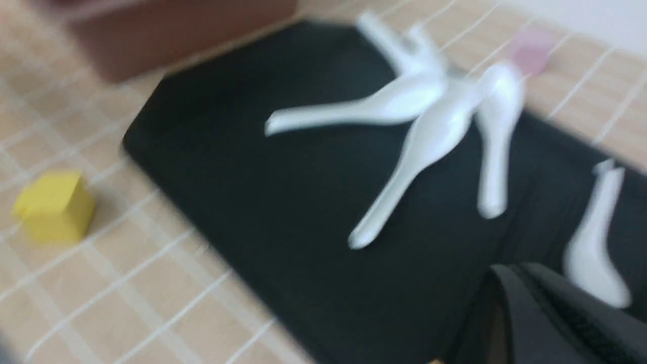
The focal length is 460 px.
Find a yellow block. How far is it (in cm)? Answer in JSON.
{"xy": [55, 206], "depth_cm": 31.9}
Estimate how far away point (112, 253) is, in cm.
33.6
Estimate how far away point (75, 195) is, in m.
0.33
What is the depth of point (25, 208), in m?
0.32
